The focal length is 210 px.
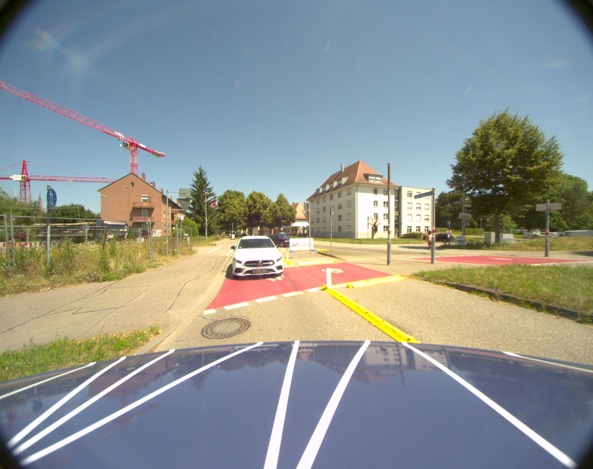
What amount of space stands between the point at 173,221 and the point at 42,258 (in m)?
47.7

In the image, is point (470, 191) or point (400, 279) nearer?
point (400, 279)

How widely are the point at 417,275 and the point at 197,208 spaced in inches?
2174

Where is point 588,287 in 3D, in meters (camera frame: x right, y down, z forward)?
(7.60, 1.31, 5.45)

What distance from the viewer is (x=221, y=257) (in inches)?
552

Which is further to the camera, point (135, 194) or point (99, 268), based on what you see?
point (135, 194)

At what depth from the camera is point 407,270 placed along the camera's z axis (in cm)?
883

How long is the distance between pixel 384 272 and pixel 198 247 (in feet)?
77.9

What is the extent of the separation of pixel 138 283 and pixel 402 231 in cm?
5093

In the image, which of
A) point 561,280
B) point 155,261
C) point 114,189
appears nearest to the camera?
point 561,280

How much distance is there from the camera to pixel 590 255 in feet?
44.9

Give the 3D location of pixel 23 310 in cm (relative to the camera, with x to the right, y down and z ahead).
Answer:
(-588, 158, 446)

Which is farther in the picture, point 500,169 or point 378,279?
point 500,169

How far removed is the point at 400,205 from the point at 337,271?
4658cm

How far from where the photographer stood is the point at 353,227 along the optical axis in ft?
145

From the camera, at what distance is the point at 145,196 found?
40.1 metres

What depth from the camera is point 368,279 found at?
23.8ft

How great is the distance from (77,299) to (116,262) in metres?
2.28

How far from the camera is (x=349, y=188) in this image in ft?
149

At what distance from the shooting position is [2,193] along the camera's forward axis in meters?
41.4

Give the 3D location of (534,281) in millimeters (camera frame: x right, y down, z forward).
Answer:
(6903, 1305, 6072)

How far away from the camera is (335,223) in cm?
5123

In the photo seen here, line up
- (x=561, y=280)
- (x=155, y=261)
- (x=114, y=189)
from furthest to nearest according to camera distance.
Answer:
(x=114, y=189), (x=155, y=261), (x=561, y=280)
